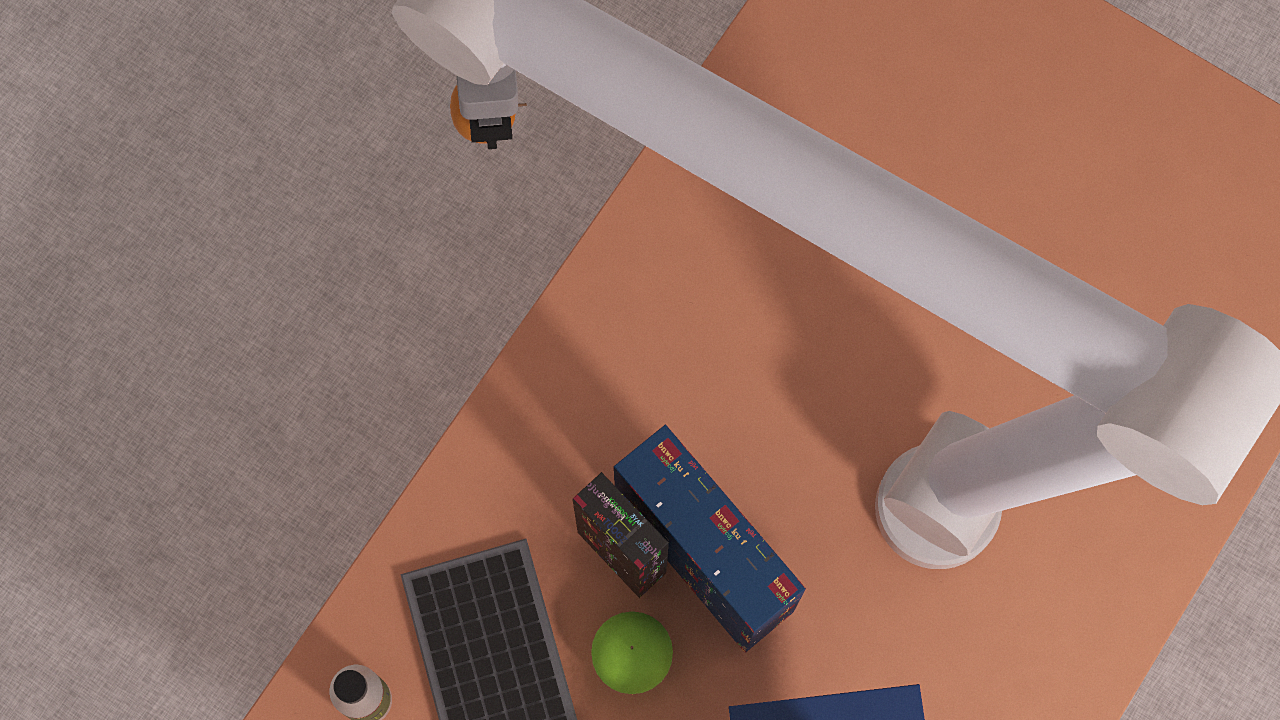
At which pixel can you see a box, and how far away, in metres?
[709, 539], 1.985 metres

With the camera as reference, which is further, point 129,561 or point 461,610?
point 129,561

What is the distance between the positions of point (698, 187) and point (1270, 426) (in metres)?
0.635

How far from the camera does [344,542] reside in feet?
9.097

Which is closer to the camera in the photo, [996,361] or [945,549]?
[945,549]

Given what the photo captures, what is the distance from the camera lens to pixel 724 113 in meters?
1.558

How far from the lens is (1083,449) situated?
1594 mm

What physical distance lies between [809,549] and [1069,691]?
291 mm

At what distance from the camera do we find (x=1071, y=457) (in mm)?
1623

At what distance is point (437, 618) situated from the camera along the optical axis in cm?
211.4

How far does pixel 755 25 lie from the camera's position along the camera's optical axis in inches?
90.16

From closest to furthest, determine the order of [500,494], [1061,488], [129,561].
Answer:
[1061,488] → [500,494] → [129,561]

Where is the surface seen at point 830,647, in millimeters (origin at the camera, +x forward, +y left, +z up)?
(2124, -189, -285)

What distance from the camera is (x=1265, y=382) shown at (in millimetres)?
1433

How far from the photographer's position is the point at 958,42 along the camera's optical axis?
89.98 inches

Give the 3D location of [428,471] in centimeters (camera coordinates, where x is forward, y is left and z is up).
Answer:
(216.8, 21.4, -11.3)

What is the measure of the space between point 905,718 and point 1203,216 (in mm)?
673

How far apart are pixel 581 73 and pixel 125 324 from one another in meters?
1.415
